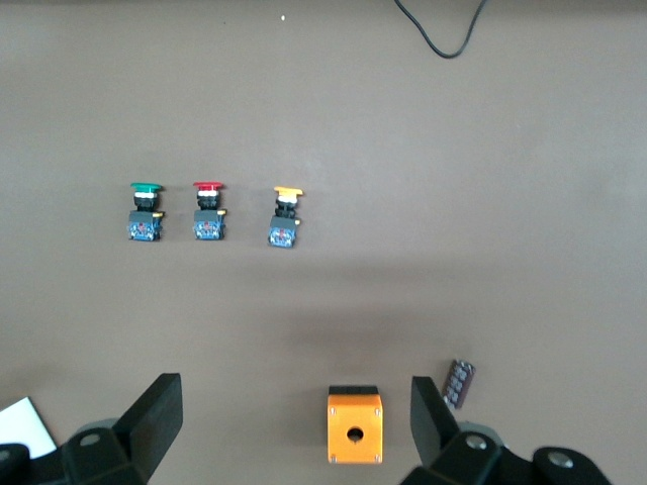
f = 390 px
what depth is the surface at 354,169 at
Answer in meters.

0.540m

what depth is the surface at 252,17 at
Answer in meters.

0.524m

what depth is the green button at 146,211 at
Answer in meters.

0.529m

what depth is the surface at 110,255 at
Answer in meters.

0.561m

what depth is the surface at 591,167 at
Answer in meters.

0.532m

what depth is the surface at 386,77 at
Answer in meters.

0.528m

